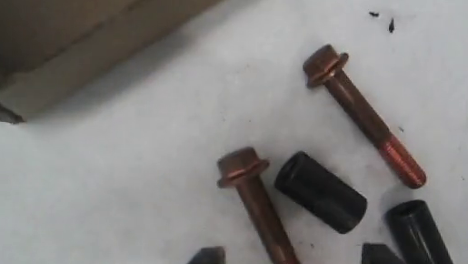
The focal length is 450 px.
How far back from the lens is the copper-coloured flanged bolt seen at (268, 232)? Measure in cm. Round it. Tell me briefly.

The copper-coloured flanged bolt seen at (268, 232) appears at a camera distance of 17 centimeters.

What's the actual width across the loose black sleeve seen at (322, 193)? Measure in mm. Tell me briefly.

Edge to edge, the loose black sleeve seen at (322, 193) spans 17 millimeters.

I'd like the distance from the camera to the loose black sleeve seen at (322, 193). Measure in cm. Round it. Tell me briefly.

The loose black sleeve seen at (322, 193) has a depth from the camera of 17 centimeters.

